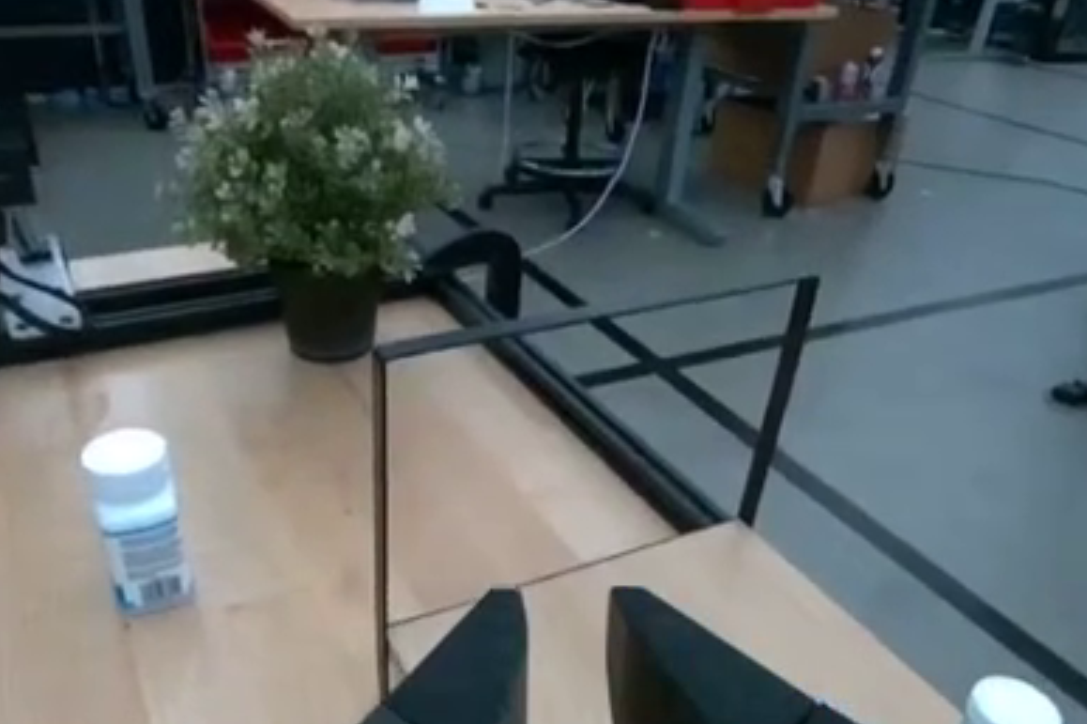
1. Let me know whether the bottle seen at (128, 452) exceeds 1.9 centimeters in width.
Yes
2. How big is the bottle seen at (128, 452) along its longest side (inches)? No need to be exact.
4 inches
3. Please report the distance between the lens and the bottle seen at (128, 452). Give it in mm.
429 millimeters
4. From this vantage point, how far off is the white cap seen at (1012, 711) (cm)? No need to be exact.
29 centimeters
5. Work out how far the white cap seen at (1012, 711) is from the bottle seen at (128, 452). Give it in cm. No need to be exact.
37 centimeters
